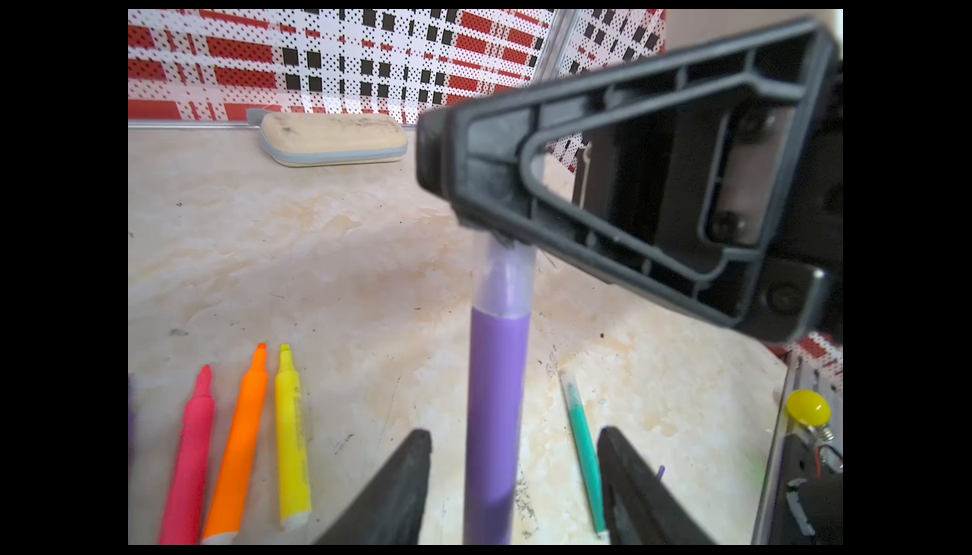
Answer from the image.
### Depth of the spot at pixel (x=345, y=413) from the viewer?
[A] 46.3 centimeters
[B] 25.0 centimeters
[B]

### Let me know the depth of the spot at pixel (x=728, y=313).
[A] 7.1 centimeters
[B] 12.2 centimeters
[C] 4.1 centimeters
[A]

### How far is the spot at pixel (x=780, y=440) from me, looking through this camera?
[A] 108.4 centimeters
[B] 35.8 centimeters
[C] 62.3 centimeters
[B]

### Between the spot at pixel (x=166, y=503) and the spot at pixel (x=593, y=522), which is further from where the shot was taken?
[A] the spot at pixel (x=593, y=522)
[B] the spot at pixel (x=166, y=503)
[A]

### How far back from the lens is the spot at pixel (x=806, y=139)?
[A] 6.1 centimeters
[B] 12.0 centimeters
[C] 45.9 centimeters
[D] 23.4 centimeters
[A]

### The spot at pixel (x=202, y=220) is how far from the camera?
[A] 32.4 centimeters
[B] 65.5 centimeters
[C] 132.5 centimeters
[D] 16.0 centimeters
[A]

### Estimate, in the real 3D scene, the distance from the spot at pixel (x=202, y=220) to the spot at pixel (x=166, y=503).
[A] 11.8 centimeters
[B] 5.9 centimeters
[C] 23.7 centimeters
[C]

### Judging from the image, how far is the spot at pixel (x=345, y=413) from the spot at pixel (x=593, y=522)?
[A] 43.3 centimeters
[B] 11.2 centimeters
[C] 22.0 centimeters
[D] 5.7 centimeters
[C]

